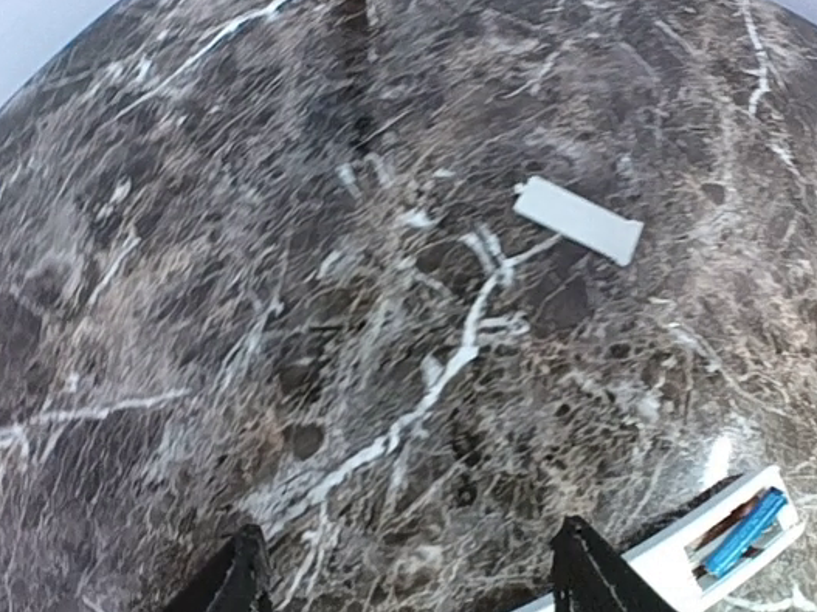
Would the hand remain short of the blue battery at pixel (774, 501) following a 3 centimetres forward move along its axis? Yes or no?
=> Yes.
Sideways move to line up with the blue battery, please. (in cm) A rough figure will do.
=> That's 14 centimetres to the right.
